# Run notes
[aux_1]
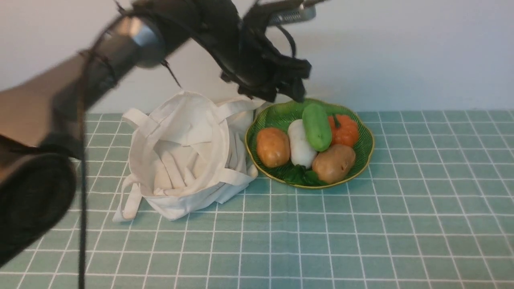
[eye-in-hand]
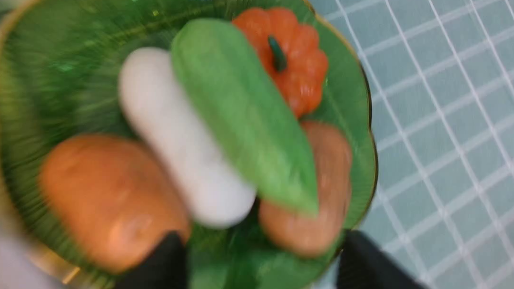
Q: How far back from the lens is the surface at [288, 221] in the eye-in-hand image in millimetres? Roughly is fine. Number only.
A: 269
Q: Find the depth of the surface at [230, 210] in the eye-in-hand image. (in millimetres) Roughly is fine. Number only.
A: 272
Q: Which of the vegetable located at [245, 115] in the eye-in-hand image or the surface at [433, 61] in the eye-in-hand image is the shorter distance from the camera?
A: vegetable located at [245, 115] in the eye-in-hand image
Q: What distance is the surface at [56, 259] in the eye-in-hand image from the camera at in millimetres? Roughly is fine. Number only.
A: 233
